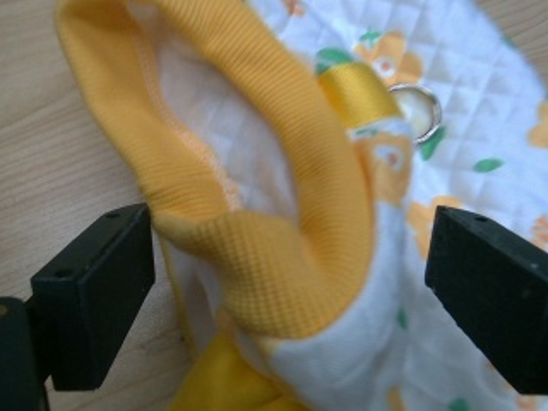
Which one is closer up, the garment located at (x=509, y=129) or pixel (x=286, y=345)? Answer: Pixel (x=286, y=345)
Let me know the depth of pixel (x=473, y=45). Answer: 14.2 centimetres
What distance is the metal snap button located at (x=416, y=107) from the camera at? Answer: 14.0 centimetres
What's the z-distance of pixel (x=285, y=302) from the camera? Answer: 7.6 centimetres
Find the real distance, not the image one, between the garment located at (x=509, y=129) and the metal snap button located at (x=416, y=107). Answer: 3.1 centimetres
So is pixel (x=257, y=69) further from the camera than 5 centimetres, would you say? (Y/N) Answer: Y
